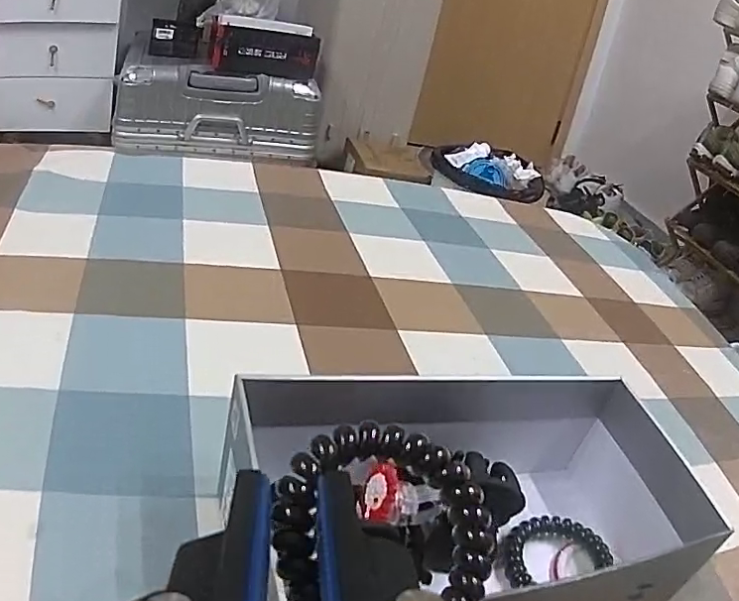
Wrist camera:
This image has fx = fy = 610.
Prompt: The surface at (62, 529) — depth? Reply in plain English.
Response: The z-distance from the camera to the surface at (62, 529) is 20.1 centimetres.

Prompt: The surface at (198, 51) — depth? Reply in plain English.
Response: The z-distance from the camera to the surface at (198, 51) is 136.2 centimetres.

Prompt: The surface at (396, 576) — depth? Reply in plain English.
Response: The z-distance from the camera to the surface at (396, 576) is 8.6 centimetres.

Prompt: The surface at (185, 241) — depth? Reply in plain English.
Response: The z-distance from the camera to the surface at (185, 241) is 41.0 centimetres.

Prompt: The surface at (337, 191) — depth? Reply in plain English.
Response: The z-distance from the camera to the surface at (337, 191) is 54.6 centimetres.

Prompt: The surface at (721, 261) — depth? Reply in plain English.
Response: The z-distance from the camera to the surface at (721, 261) is 150.8 centimetres.

